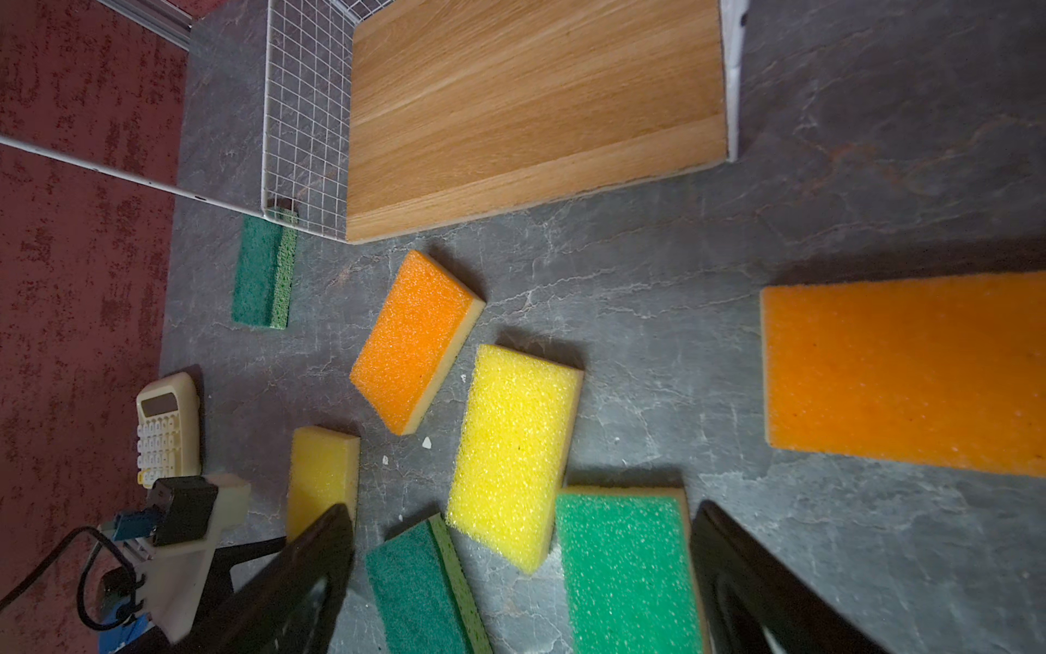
**Question:** Turn this picture through a full turn: is the orange sponge at <906, 369> then on the left or right of it?
**Answer:** right

**Question:** Someone says the orange sponge at <906, 369> is nearer to the camera than the yellow sponge at <524, 391>. Are they right?
**Answer:** yes

**Question:** To get the orange sponge at <906, 369> more centred, should the arm rotate the camera a bit right?
**Answer:** yes

**Question:** After turning the picture upside down, would the orange sponge at <906, 369> end up nearer the bottom edge than the dark green rectangular foam sponge at <622, 530>?
**Answer:** yes

**Question:** Considering only the yellow sponge at <524, 391> and the orange sponge at <906, 369>, is the orange sponge at <906, 369> in the background or the foreground?
**Answer:** the foreground

